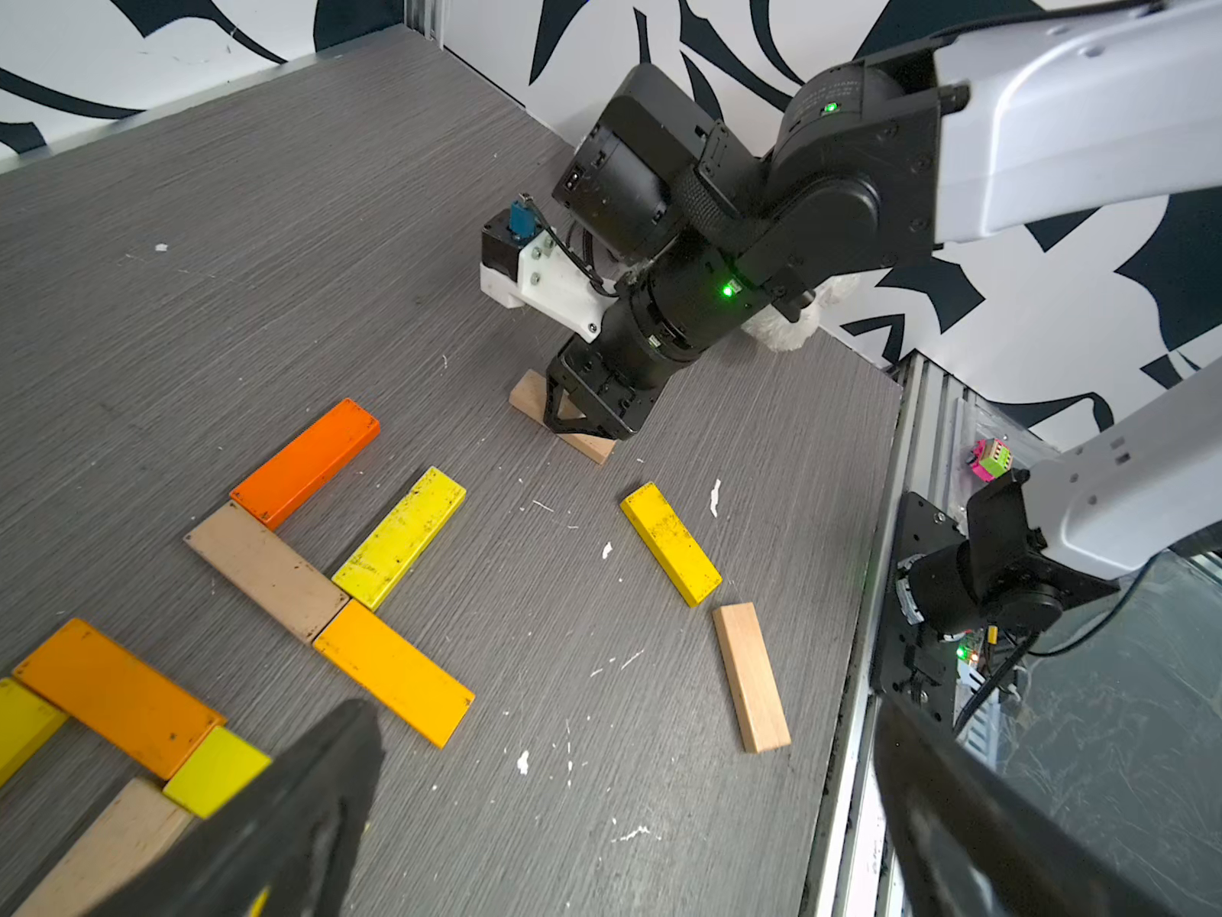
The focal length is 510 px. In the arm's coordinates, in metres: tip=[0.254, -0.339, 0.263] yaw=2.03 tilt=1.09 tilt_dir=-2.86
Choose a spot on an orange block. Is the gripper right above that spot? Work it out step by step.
Orange block: at (83, 673)
Spot straight below the gripper: (476, 781)
Error right in the image: about -0.194 m
Error up in the image: about 0.040 m
Image right, in the arm's axes = (cos(yaw), sin(yaw)) = (cos(2.03), sin(2.03)) = (-0.443, 0.896)
Image up, in the arm's axes = (-sin(yaw), cos(yaw)) = (-0.896, -0.443)
Move = error right * image right + error up * image up = -0.194 * (-0.443, 0.896) + 0.040 * (-0.896, -0.443) = (0.050, -0.192) m
New position = tip + move = (0.254, -0.339) + (0.050, -0.192) = (0.304, -0.531) m
Length of the move = sqrt(0.050^2 + (-0.192)^2) = 0.198 m
Lined up (within 0.02 m)? 0.198 >= 0.02, so no
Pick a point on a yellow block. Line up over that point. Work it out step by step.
Yellow block: at (379, 565)
Spot straight below the gripper: (476, 781)
Error right in the image: about -0.075 m
Error up in the image: about 0.105 m
Image right, in the arm's axes = (cos(yaw), sin(yaw)) = (cos(2.03), sin(2.03)) = (-0.443, 0.896)
Image up, in the arm's axes = (-sin(yaw), cos(yaw)) = (-0.896, -0.443)
Move = error right * image right + error up * image up = -0.075 * (-0.443, 0.896) + 0.105 * (-0.896, -0.443) = (-0.061, -0.114) m
New position = tip + move = (0.254, -0.339) + (-0.061, -0.114) = (0.193, -0.453) m
Length of the move = sqrt((-0.061)^2 + (-0.114)^2) = 0.129 m
Already lined up (within 0.02 m)? 0.129 >= 0.02, so no
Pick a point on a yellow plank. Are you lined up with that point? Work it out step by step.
Yellow plank: at (648, 510)
Spot straight below the gripper: (476, 781)
Error right in the image: about 0.106 m
Error up in the image: about 0.167 m
Image right, in the arm's axes = (cos(yaw), sin(yaw)) = (cos(2.03), sin(2.03)) = (-0.443, 0.896)
Image up, in the arm's axes = (-sin(yaw), cos(yaw)) = (-0.896, -0.443)
Move = error right * image right + error up * image up = 0.106 * (-0.443, 0.896) + 0.167 * (-0.896, -0.443) = (-0.197, 0.021) m
New position = tip + move = (0.254, -0.339) + (-0.197, 0.021) = (0.057, -0.318) m
Length of the move = sqrt((-0.197)^2 + 0.021^2) = 0.198 m
Lined up (within 0.02 m)? 0.198 >= 0.02, so no
